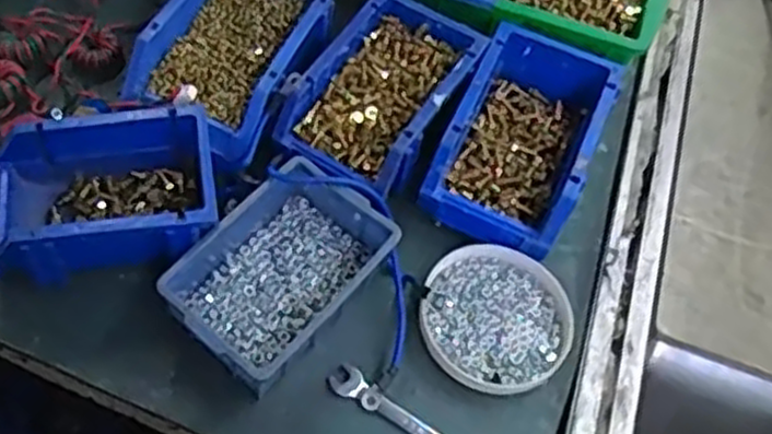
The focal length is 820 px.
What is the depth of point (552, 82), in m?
0.605
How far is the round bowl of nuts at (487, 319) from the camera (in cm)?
58.1
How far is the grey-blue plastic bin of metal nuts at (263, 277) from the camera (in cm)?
58.2
